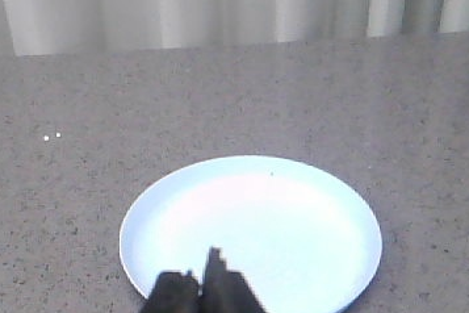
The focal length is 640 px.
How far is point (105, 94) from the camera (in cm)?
67.2
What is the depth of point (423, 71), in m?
0.673
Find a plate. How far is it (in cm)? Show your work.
Position in the image: (290, 226)
Opposite edges: (132, 205), (376, 270)
Size in the image = sqrt((376 - 132)**2 + (270 - 205)**2) = 253 px
Actual size ~ 18.4 cm
Distance = focal length * actual size / size in the image = 640 * 18.4 / 253 = 46.5 cm
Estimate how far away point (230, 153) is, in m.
0.574
